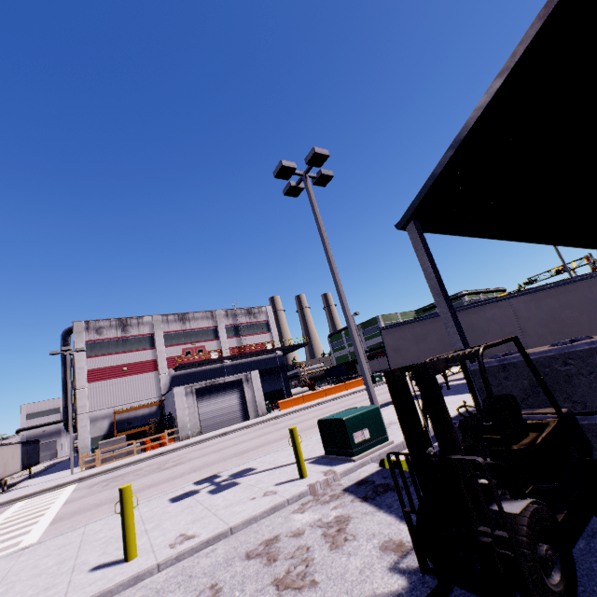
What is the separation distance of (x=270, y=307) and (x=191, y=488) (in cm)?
3775

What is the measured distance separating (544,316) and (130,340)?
1516 inches

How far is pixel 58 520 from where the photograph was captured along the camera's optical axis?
35.8 feet

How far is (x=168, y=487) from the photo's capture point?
11.5 metres

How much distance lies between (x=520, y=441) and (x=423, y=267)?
4549mm

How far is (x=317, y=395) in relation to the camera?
36.2m

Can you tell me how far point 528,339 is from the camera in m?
12.5

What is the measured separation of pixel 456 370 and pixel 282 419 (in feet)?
56.7

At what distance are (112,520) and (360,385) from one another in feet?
115

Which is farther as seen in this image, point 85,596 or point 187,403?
point 187,403

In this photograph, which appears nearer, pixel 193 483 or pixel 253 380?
pixel 193 483

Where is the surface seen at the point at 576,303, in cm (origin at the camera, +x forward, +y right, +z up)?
(1118, 1043, -19)

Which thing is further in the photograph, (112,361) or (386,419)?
(112,361)

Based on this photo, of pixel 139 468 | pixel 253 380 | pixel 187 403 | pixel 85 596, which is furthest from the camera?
pixel 253 380

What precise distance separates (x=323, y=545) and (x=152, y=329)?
37.7 metres

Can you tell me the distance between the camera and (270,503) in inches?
247

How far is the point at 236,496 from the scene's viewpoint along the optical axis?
7.29 meters

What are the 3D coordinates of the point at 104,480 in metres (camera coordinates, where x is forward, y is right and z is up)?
(17.47, -11.33, -10.67)

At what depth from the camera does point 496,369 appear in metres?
5.19

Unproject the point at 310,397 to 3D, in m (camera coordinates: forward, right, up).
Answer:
(35.62, 1.39, -11.86)

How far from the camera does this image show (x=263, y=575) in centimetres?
410

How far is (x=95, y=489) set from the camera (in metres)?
15.4

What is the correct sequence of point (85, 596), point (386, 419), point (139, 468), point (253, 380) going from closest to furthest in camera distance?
point (85, 596)
point (386, 419)
point (139, 468)
point (253, 380)
